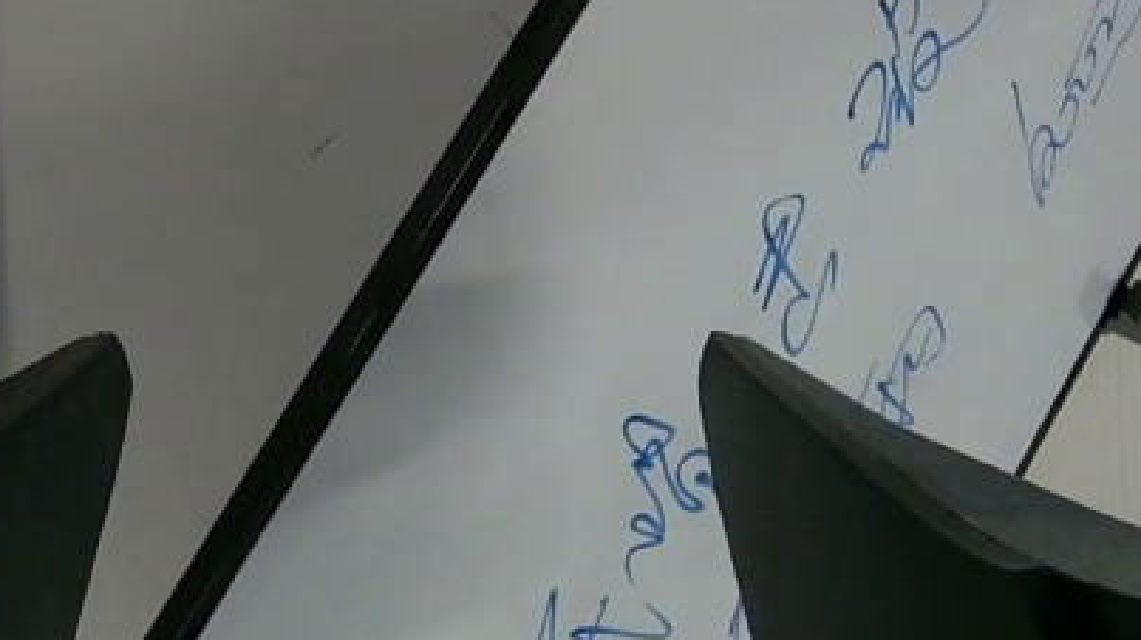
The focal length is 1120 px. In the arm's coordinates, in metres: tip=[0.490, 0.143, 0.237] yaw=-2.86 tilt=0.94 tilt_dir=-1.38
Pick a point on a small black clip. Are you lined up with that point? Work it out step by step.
Small black clip: pixel (1131, 321)
Going straight down, the gripper lands at: (389, 348)
Gap right in the image ≈ 0.280 m
Gap up in the image ≈ -0.003 m
Image right, in the arm's axes = (cos(yaw), sin(yaw)) = (cos(-2.86), sin(-2.86)) = (-0.961, -0.278)
Image up, in the arm's axes = (-sin(yaw), cos(yaw)) = (0.278, -0.961)
Move = gap right · image right + gap up · image up = 0.280 · (-0.961, -0.278) + (-0.003) · (0.278, -0.961) = (-0.270, -0.075) m
Target = tip + move = (0.490, 0.143) + (-0.270, -0.075) = (0.220, 0.068) m
Distance to move = √((-0.270)² + (-0.075)²) = 0.280 m
Lined up (within 0.02 m)? 0.280 ≥ 0.02, so no
